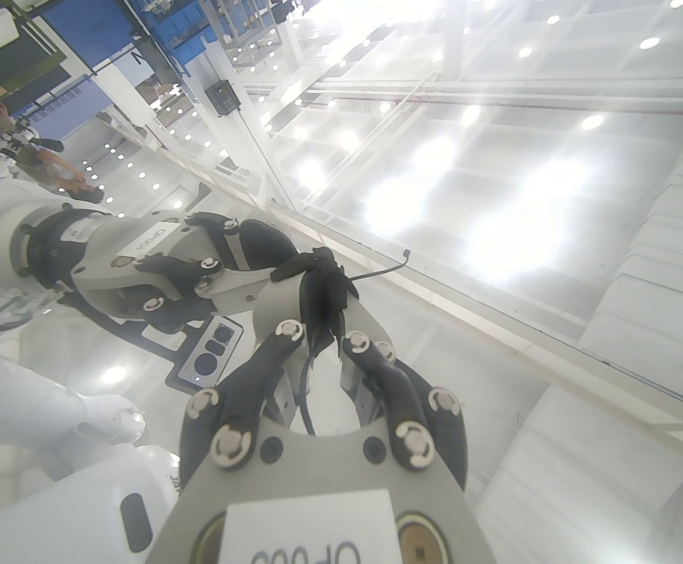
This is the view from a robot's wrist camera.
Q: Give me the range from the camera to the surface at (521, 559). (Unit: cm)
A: 303.4cm.
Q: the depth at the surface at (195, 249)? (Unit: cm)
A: 14.2cm.
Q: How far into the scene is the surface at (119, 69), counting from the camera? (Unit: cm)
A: 436.7cm.
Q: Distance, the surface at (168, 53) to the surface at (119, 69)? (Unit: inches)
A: 40.8in.
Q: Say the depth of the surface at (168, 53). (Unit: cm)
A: 419.7cm.
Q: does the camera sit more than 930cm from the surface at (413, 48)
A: Nope.
